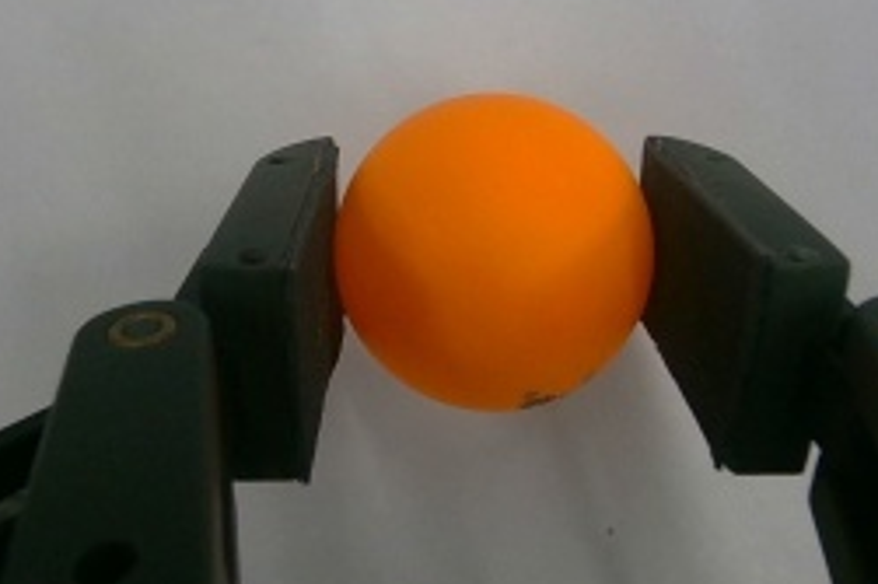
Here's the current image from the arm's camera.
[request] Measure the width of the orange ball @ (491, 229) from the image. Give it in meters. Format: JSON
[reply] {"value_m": 0.040}
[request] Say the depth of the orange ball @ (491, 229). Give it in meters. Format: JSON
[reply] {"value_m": 0.089}
